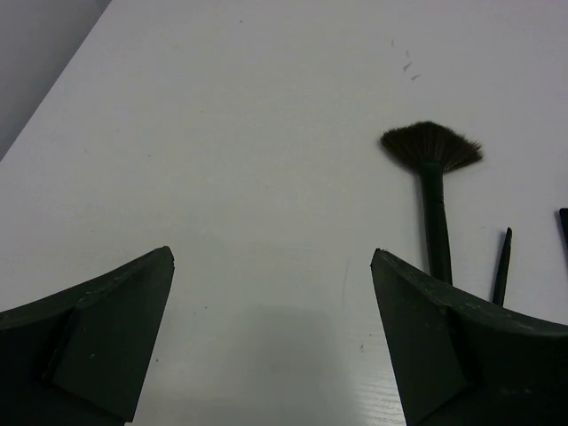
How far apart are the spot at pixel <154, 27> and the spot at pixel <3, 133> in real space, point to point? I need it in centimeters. 21.9
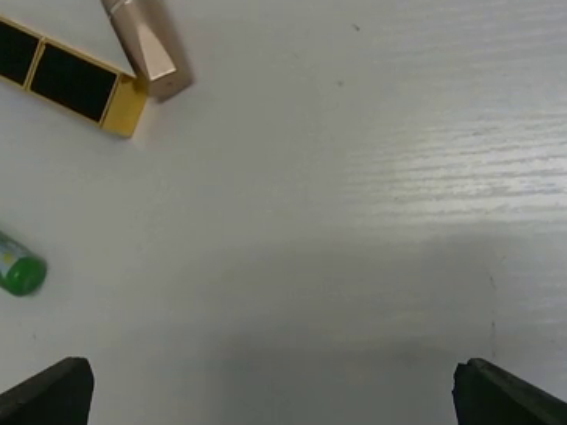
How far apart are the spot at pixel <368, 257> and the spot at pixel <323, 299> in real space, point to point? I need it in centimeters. 2.3
